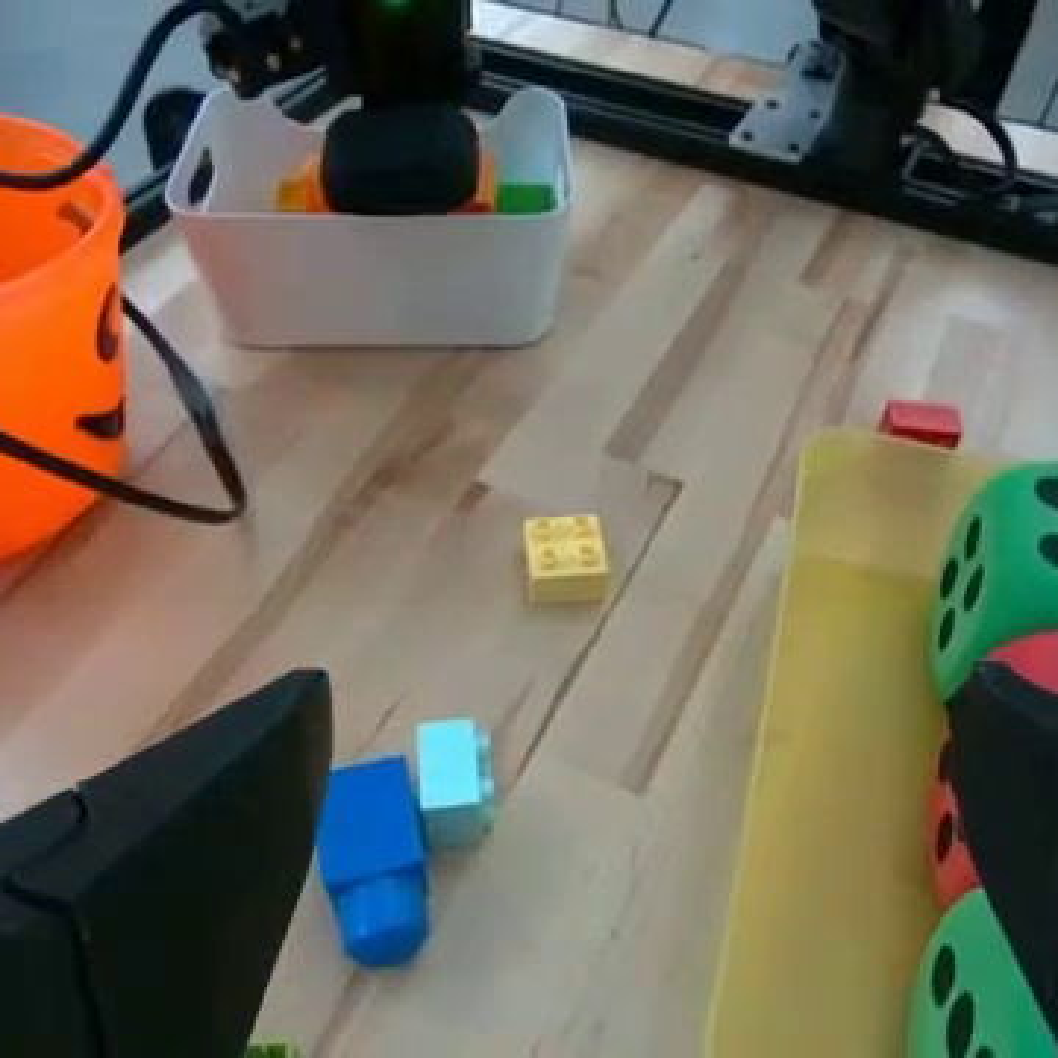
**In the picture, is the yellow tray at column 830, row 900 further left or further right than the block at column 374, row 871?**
right

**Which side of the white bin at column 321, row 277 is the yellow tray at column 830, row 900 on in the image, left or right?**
right

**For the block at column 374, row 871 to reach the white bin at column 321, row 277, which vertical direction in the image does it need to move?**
up

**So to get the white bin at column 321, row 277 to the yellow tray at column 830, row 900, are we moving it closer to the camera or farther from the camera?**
closer

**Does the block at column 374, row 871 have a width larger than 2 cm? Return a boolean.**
true

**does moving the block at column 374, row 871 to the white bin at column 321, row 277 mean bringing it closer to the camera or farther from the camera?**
farther

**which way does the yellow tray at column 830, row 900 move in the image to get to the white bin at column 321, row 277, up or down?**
up

